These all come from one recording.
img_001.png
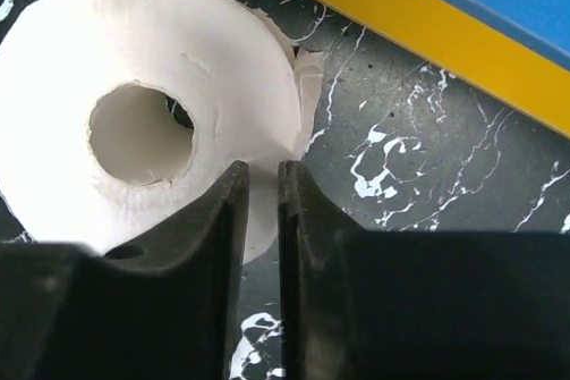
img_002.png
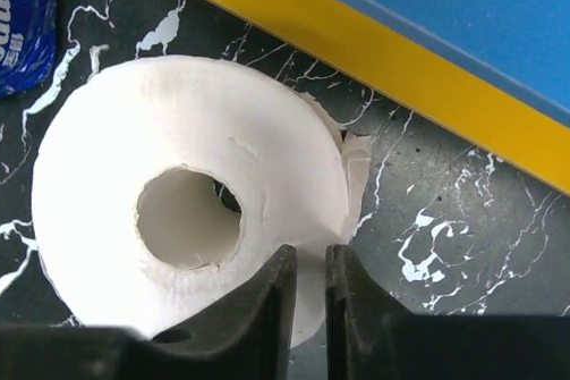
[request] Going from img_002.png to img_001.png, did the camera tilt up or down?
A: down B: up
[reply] A
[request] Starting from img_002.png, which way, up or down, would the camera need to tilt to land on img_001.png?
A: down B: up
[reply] A
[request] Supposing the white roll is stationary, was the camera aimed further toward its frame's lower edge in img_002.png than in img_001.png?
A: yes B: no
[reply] B
